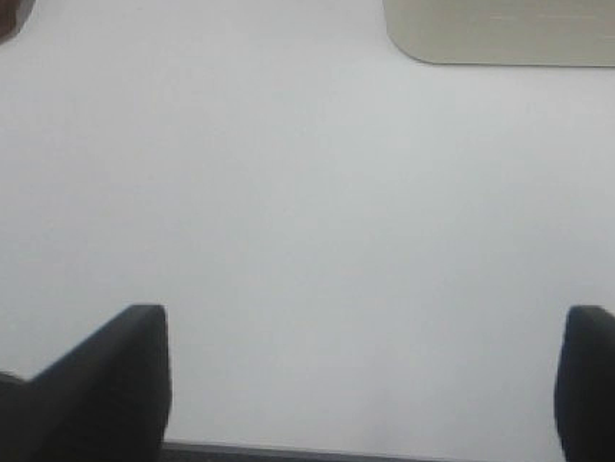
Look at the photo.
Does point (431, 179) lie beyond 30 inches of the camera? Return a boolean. false
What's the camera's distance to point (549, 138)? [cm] Roughly 39.8 centimeters from the viewpoint.
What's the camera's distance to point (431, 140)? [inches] I'd say 15.5 inches.
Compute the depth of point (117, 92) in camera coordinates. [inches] Roughly 15.8 inches from the viewpoint.
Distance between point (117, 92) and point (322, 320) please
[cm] Just about 17.6 centimeters.
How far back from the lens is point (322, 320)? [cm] 33.0 centimeters or so.
